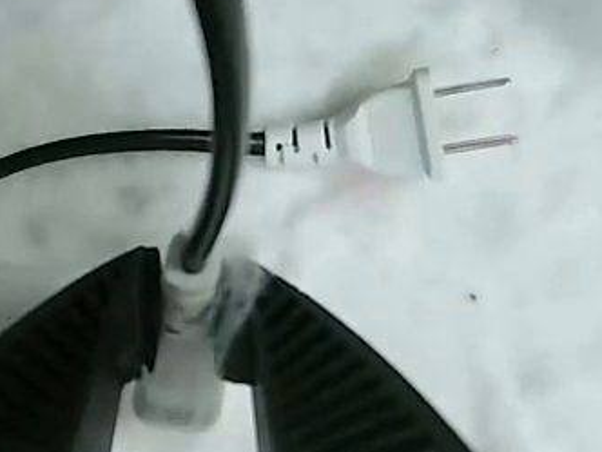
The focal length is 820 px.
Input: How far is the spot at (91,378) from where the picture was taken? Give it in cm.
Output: Roughly 10.5 centimeters.
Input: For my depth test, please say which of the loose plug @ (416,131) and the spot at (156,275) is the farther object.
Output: The loose plug @ (416,131) is the farther one.
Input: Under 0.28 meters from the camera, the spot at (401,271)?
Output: Yes
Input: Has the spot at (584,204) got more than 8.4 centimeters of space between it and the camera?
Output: Yes
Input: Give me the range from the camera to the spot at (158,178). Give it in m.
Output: Roughly 0.183 meters from the viewpoint.
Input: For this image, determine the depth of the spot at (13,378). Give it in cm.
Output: I'd estimate 10.2 centimeters.
